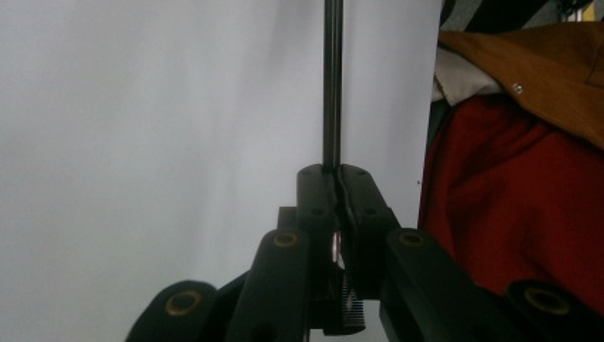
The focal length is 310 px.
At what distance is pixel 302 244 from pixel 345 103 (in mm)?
148

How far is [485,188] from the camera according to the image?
0.764 feet

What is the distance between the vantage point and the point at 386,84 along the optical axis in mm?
209

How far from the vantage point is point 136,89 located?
0.600 feet

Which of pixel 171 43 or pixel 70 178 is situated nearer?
pixel 70 178

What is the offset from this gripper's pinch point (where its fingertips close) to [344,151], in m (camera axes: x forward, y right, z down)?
(0.080, 0.016, -0.019)

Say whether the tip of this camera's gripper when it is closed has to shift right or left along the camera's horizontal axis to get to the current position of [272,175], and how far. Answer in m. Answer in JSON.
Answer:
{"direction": "left", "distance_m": 0.027}

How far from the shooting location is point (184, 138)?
7.11 inches

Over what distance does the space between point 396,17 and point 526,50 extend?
15.7 centimetres

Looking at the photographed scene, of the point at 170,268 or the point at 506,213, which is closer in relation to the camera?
the point at 170,268

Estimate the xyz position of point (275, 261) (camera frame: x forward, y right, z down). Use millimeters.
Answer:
(64, -6, 19)

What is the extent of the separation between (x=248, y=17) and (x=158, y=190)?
125mm

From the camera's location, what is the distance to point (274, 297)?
0.180 feet

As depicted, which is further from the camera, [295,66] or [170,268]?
[295,66]

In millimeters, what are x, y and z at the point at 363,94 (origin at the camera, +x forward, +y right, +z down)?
(205, 41, -50)

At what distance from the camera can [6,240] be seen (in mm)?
156

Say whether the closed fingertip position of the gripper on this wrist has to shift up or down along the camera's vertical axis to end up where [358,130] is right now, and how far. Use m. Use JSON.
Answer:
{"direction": "up", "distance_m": 0.033}

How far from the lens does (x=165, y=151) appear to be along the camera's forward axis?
17.7 centimetres

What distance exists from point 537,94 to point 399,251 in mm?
267

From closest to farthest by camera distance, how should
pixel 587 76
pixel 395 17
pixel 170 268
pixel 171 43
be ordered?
1. pixel 170 268
2. pixel 171 43
3. pixel 395 17
4. pixel 587 76

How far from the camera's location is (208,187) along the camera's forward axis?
17.7 cm

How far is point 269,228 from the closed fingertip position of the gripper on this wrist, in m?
0.07

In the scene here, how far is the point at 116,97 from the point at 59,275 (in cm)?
10.0

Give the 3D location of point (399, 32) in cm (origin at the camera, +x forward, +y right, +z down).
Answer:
(22.0, 6.9, -9.9)

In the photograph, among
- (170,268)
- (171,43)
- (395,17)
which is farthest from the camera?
(395,17)

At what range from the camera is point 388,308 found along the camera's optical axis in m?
0.07

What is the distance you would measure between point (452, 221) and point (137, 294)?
0.730ft
